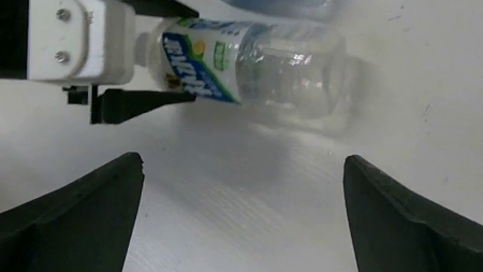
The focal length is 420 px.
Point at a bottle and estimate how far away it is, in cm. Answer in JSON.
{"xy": [287, 69], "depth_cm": 34.4}
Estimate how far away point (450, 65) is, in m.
0.338
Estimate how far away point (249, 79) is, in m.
0.342
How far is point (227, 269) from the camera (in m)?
0.353
